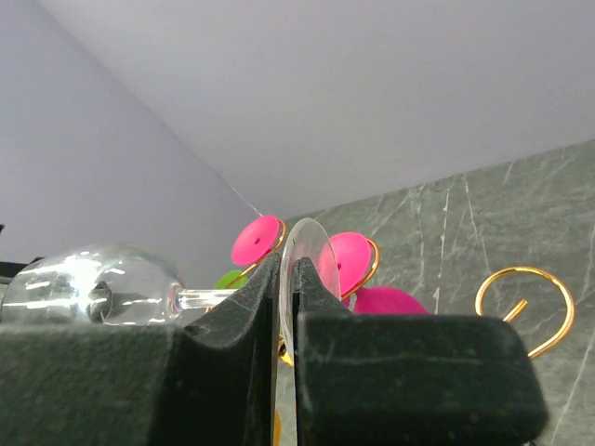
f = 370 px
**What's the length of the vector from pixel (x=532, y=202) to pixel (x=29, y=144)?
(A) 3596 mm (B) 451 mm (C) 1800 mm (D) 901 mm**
(D) 901 mm

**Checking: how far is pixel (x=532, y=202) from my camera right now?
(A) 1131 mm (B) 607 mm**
(B) 607 mm

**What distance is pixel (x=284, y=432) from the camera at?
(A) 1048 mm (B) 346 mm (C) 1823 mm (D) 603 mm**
(D) 603 mm

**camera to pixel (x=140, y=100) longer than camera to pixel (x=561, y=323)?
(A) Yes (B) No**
(A) Yes

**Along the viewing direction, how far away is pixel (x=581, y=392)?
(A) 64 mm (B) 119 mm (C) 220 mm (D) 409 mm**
(D) 409 mm

